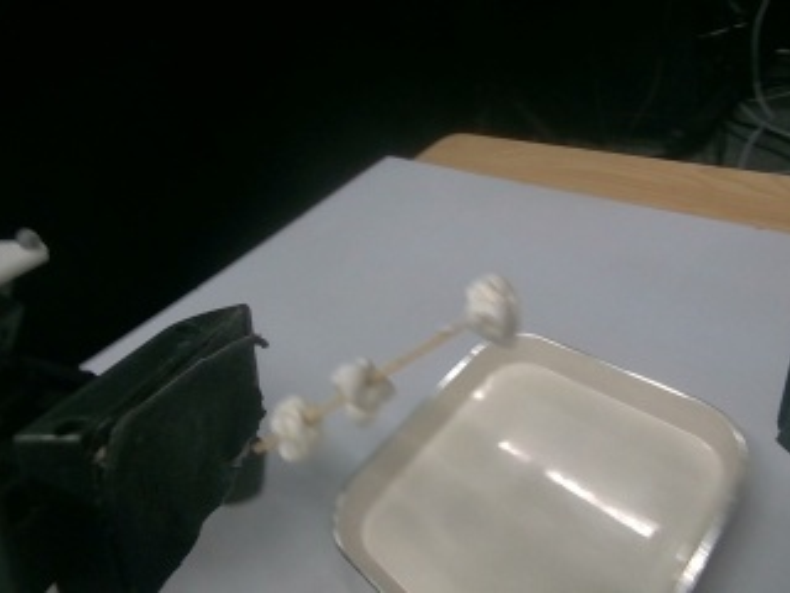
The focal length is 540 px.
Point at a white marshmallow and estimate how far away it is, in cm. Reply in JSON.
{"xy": [299, 433], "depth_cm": 20.3}
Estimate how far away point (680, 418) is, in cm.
25.3
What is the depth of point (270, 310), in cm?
44.1
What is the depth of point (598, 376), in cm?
28.0
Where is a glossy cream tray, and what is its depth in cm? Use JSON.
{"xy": [554, 478], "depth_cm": 25.5}
